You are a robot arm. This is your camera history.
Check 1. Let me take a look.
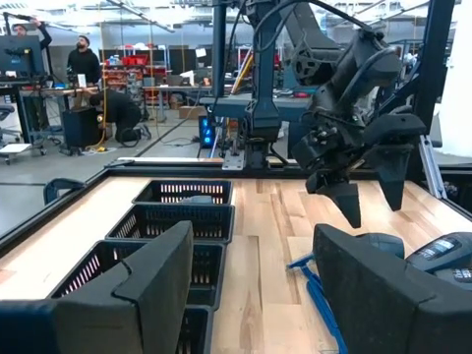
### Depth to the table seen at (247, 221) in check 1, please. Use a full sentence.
In camera coordinates, the table seen at (247, 221) in check 1 has a depth of 1.9 ft.

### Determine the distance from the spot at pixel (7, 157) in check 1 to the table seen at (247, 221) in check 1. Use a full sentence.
Measured in 3D, the distance from the spot at pixel (7, 157) in check 1 to the table seen at (247, 221) in check 1 is 12.0 ft.

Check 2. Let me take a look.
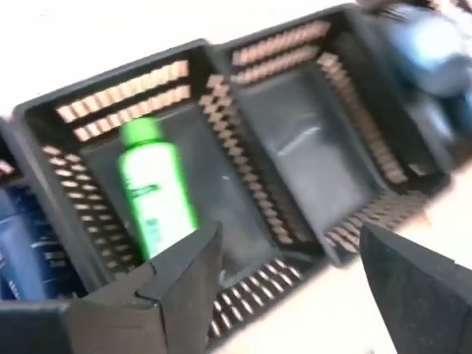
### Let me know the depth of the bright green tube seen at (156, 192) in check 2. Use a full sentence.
The depth of the bright green tube seen at (156, 192) in check 2 is 0.6 ft.

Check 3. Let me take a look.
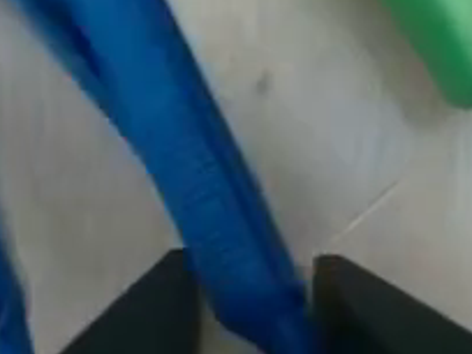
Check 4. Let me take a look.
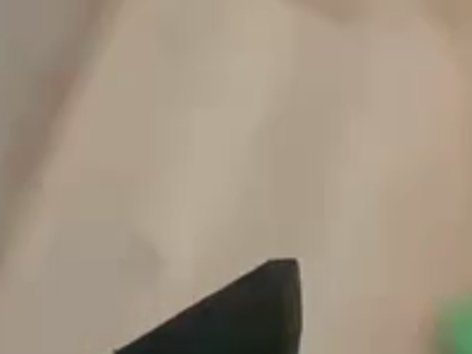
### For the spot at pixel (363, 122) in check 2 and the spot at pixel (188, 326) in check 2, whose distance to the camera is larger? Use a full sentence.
Between the spot at pixel (363, 122) in check 2 and the spot at pixel (188, 326) in check 2, the greater distance from the camera belongs to the spot at pixel (363, 122) in check 2.

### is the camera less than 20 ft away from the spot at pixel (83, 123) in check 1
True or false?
true

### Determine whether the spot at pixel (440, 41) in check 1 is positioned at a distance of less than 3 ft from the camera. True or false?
true

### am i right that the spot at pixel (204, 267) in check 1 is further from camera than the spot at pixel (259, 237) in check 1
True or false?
false

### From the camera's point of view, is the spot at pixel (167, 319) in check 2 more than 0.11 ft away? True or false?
true

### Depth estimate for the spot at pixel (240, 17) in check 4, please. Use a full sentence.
The z-distance from the camera to the spot at pixel (240, 17) in check 4 is 0.8 ft.

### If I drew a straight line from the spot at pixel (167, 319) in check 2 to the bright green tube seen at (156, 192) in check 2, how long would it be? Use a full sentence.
The direct distance between the spot at pixel (167, 319) in check 2 and the bright green tube seen at (156, 192) in check 2 works out to 0.5 ft.

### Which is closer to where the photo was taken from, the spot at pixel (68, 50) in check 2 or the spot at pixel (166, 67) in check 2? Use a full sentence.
Checking the spot at pixel (68, 50) in check 2 against the spot at pixel (166, 67) in check 2, the one with less depth is the spot at pixel (166, 67) in check 2.

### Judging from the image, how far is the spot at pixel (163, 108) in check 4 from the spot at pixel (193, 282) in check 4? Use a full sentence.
The spot at pixel (163, 108) in check 4 and the spot at pixel (193, 282) in check 4 are 0.2 ft apart.

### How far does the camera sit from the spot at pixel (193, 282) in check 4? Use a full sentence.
From where the picture was taken, the spot at pixel (193, 282) in check 4 is about 0.7 ft away.

